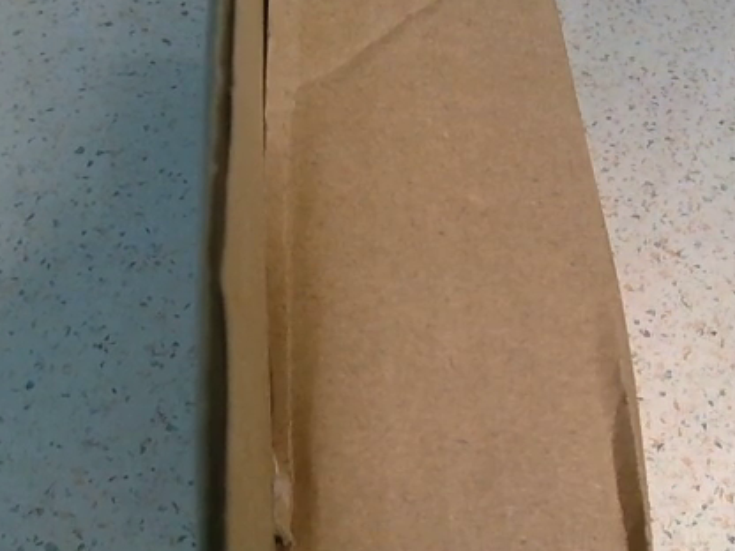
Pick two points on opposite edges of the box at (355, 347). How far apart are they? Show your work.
Physical size ≈ 5.0 cm
Edges: (209, 350), (625, 344)
Size in pixels = √((625 − 209)² + (350 − 344)²) = 416 px
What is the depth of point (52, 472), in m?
0.24
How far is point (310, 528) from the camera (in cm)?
7.5
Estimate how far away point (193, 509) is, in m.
0.24
